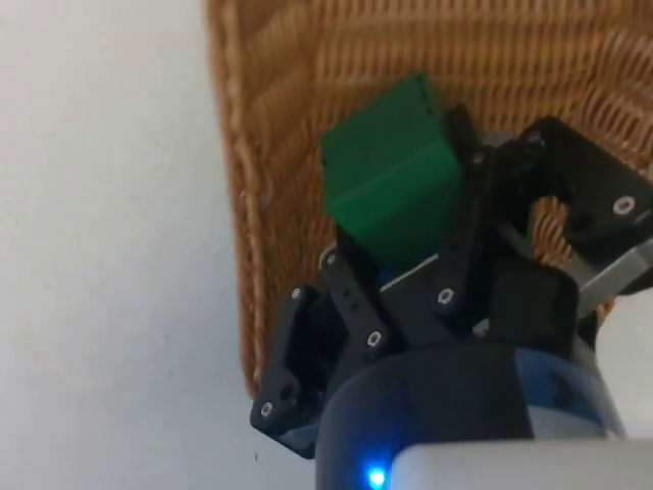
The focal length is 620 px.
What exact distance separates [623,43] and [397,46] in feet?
0.32

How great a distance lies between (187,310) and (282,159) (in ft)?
0.56

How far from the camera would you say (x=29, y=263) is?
381 mm

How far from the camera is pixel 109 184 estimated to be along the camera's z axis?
34.0 centimetres

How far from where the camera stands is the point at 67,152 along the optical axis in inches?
12.83

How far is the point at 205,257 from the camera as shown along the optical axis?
14.95 inches

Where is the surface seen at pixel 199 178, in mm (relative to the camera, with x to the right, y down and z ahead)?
(-70, -42, 338)

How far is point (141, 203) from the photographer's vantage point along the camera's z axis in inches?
13.76

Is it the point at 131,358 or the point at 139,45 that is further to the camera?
the point at 131,358

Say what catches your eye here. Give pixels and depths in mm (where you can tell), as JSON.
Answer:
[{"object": "woven basket floor", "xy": [307, 61], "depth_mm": 274}, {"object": "green block", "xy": [393, 184]}]

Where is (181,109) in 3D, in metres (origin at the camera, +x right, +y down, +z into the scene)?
(-0.073, -0.073, 0.309)

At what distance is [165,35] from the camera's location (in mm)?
283

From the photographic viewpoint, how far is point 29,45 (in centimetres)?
28.5

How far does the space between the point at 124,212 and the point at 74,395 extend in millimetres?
198

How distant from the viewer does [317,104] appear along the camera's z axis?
292mm

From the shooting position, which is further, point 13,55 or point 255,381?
point 255,381

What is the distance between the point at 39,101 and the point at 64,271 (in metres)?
0.12

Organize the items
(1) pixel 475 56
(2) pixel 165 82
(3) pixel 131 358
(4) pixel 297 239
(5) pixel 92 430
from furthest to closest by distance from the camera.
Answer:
1. (5) pixel 92 430
2. (3) pixel 131 358
3. (4) pixel 297 239
4. (2) pixel 165 82
5. (1) pixel 475 56
